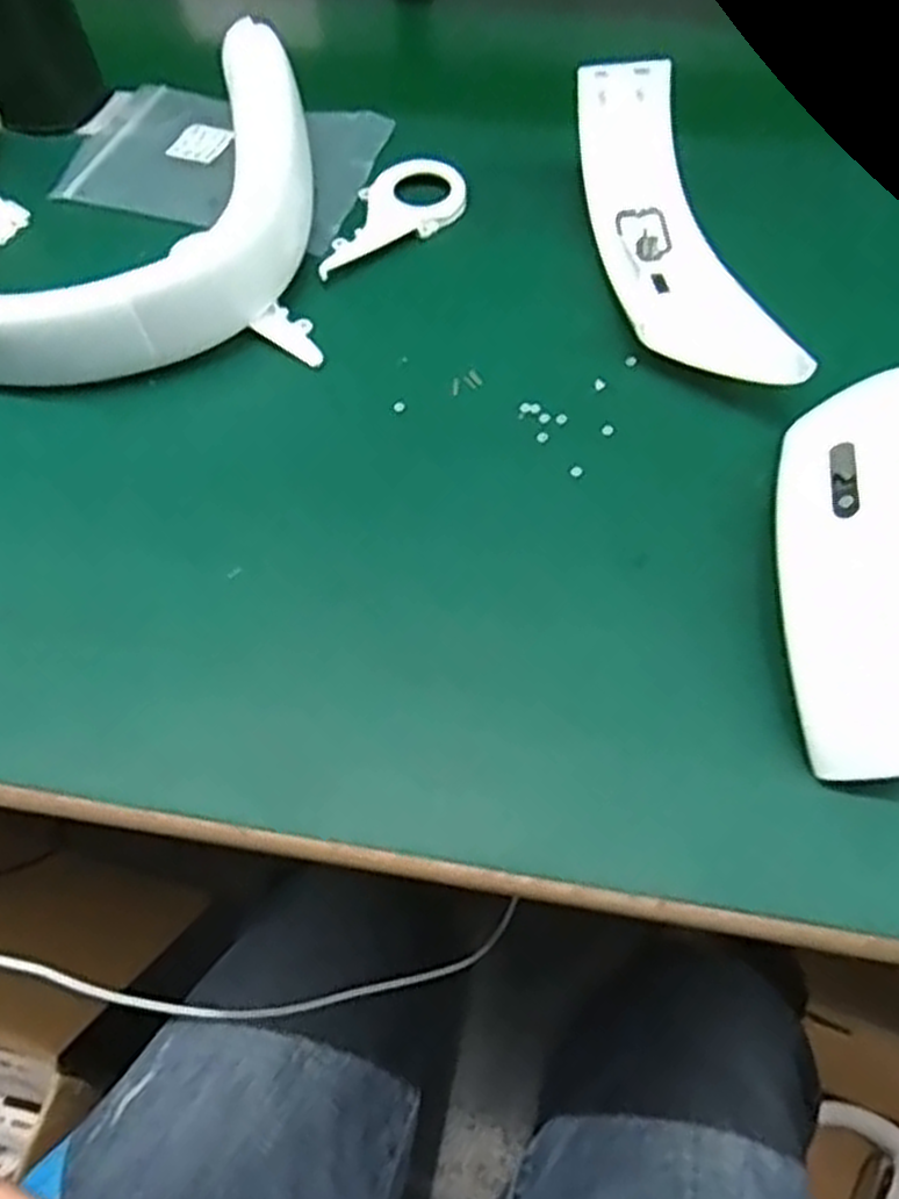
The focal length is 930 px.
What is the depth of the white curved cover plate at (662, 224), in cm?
39.4
